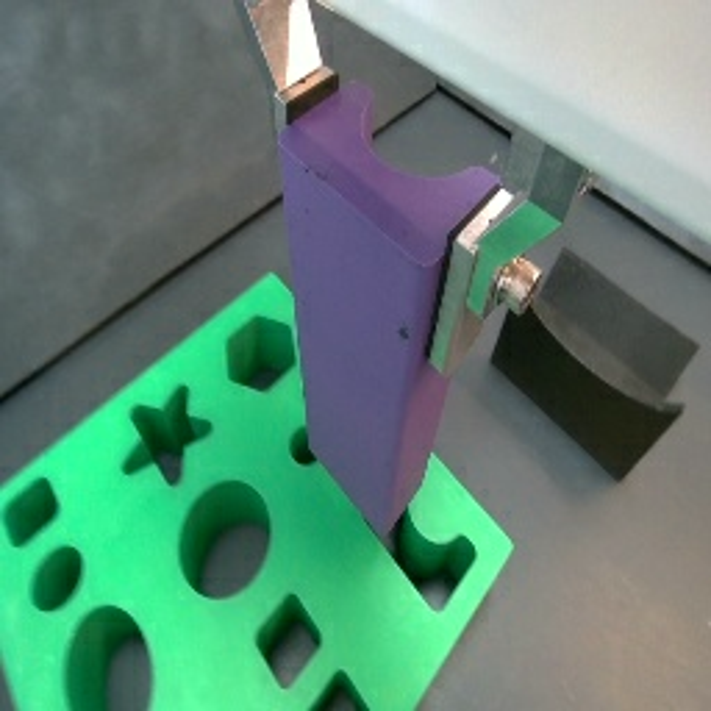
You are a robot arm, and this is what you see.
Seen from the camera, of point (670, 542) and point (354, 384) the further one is point (670, 542).
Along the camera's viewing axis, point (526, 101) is 7cm out.
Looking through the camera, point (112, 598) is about 23cm away.
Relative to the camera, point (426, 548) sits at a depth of 26cm.
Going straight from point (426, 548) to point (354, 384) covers 13cm.
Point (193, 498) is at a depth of 26cm.
